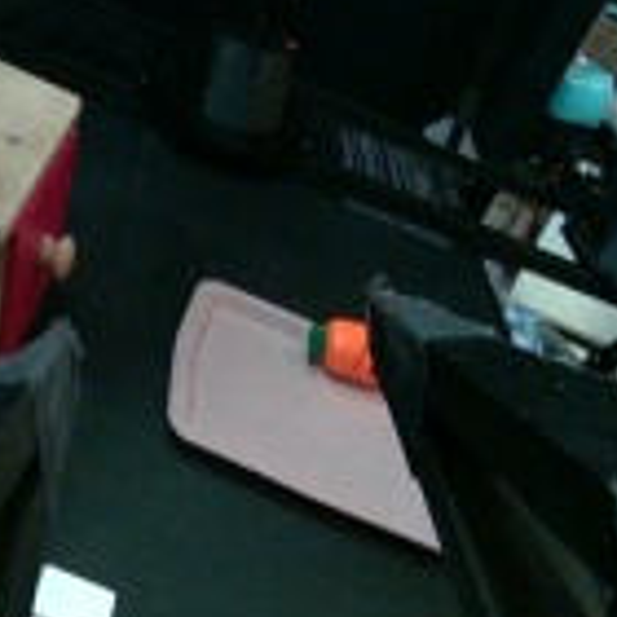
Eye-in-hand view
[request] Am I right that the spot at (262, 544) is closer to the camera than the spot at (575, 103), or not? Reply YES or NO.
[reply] YES
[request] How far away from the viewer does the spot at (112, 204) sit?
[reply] Somewhere near 61.7 centimeters.
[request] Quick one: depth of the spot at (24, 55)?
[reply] It's roughly 76.1 centimeters from the lens.
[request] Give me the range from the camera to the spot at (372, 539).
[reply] Roughly 48.8 centimeters from the viewpoint.
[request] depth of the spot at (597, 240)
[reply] 92.7 centimeters or so.
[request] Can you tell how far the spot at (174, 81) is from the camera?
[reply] Roughly 79.1 centimeters.
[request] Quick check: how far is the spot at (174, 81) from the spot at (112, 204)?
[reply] The distance is about 21.9 centimeters.
